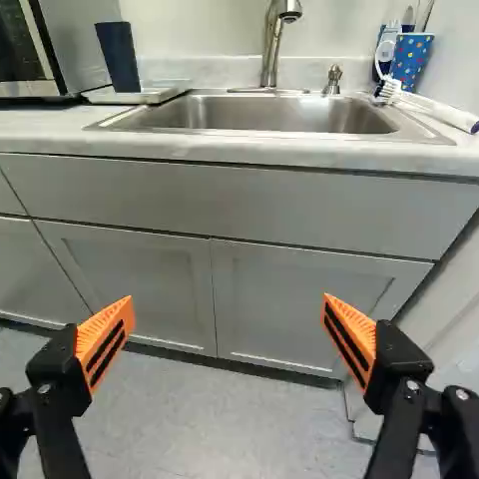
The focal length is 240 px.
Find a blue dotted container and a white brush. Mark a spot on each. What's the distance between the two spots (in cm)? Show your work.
Blue dotted container: at (412, 50), depth ≈ 58.7 cm
White brush: at (390, 94), depth ≈ 54.9 cm
Gap in the image plane ≈ 16.9 cm
Depth gap = 58.7 - 54.9 = 3.8 cm
Straight-line distance = √(gap in the image plane² + depth gap²) = √(16.9² + 3.8²) = 17.3 cm
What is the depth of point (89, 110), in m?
0.587
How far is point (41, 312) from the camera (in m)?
0.976
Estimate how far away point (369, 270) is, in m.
0.511
